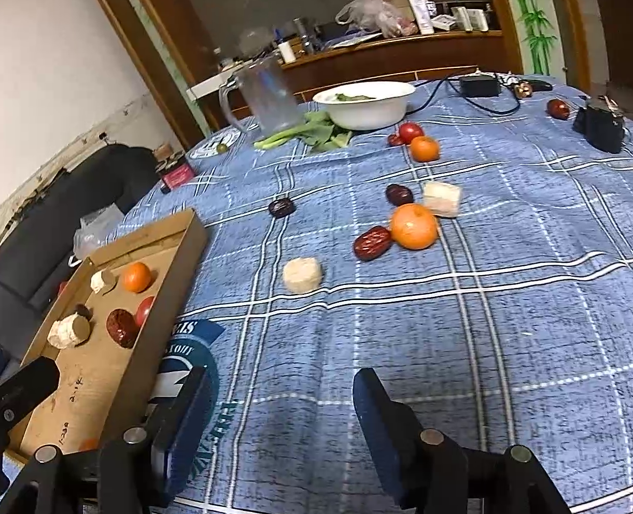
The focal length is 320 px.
- What's the range from the camera to the spot at 251,354? Roughly is fine.
- 21 cm.
- What's the range from the camera to the spot at 52,399? Roughly is fine.
- 22 cm.
- What's the range from the camera to the spot at 80,86? Roughly is fine.
- 109 cm.
- What's the range from the camera to the spot at 372,220? Roughly is fine.
- 27 cm.
- What's the range from the camera to the spot at 162,398? Roughly is fine.
- 20 cm.
- What's the range from the camera to the spot at 116,179? Roughly is fine.
- 112 cm.
- Distance between the spot at 162,398 and the spot at 372,220 please
Roughly is fine.
- 22 cm.
